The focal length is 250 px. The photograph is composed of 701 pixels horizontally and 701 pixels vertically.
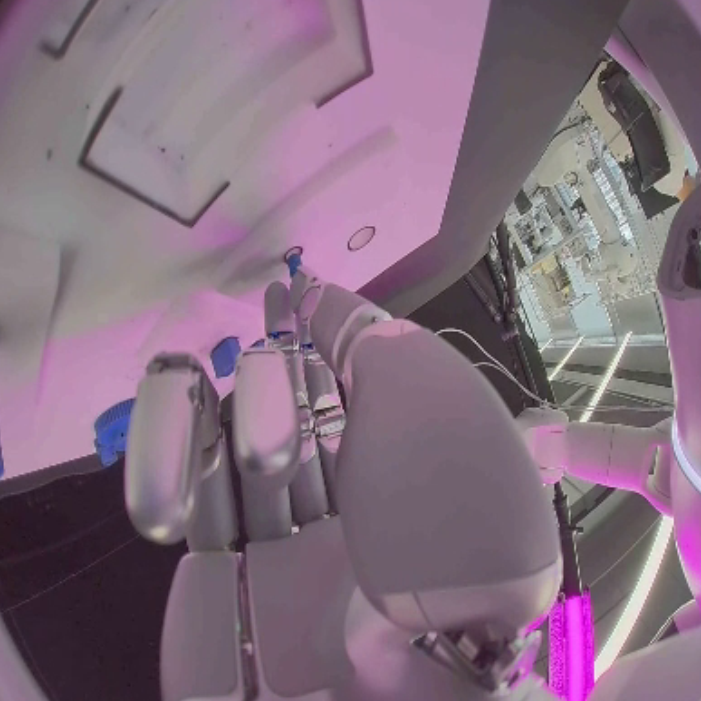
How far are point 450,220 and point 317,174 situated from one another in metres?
0.19

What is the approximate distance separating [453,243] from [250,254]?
0.30m

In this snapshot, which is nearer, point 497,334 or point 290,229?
point 290,229

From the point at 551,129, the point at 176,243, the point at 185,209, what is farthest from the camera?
the point at 551,129

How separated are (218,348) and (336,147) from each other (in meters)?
0.14

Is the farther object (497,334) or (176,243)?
(497,334)

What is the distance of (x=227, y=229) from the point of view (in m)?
0.10

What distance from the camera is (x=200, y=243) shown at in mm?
96

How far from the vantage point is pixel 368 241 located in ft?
0.61

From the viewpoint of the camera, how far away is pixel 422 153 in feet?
0.41

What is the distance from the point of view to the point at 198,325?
0.14 m

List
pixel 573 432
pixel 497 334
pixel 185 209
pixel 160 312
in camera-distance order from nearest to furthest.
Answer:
pixel 185 209 < pixel 160 312 < pixel 573 432 < pixel 497 334

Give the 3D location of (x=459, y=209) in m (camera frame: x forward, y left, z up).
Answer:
(0.226, -0.111, 0.121)

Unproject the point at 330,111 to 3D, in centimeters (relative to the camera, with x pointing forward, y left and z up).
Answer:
(7.7, 0.9, 7.3)

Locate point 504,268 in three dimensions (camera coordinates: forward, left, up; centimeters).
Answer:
(58.9, -42.6, 18.9)

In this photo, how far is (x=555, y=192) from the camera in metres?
2.23

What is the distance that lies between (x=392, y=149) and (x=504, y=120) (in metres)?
0.10

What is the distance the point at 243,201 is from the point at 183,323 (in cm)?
7.9

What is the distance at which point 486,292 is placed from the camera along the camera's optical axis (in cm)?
66.1

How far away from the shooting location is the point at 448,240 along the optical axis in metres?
0.30

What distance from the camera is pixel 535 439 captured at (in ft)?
1.15

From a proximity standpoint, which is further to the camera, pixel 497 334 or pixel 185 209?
pixel 497 334

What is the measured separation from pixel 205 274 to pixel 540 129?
0.28 m
